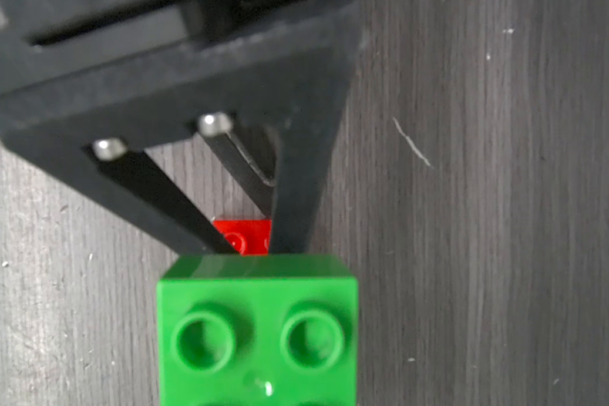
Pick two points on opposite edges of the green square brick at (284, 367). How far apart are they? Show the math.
True size ≈ 3.2 cm
Edge pixels: (159, 370), (356, 366)
Size in pixels = √((356 − 159)² + (370 − 366)²) = 197 px
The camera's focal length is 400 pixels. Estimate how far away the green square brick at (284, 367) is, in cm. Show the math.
Depth = focal length × true size / size in pixels = 400 × 3.2 / 197 = 6.5 cm
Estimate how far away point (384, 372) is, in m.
0.163
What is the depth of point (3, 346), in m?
0.159
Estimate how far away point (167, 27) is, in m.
0.060
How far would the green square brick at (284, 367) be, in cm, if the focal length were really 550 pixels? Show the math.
Depth = focal length × true size / size in pixels = 550 × 3.2 / 197 = 8.9 cm
